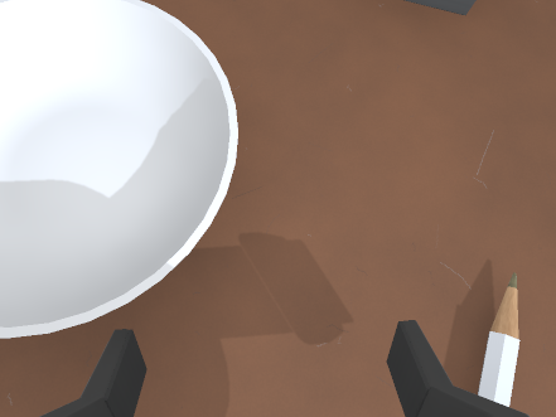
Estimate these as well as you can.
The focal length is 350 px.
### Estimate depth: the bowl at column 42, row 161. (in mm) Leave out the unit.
144

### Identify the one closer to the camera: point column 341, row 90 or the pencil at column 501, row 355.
pencil at column 501, row 355

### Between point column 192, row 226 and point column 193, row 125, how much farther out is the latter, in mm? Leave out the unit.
25

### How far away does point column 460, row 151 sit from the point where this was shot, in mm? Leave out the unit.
164

